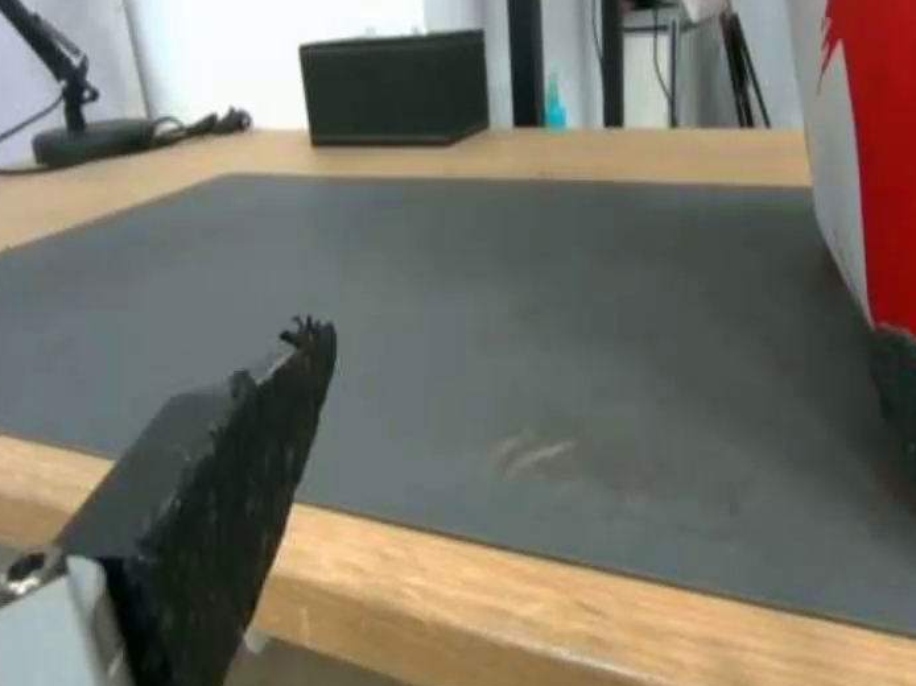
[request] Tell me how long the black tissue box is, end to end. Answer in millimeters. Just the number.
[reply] 227
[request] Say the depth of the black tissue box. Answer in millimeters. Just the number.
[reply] 779
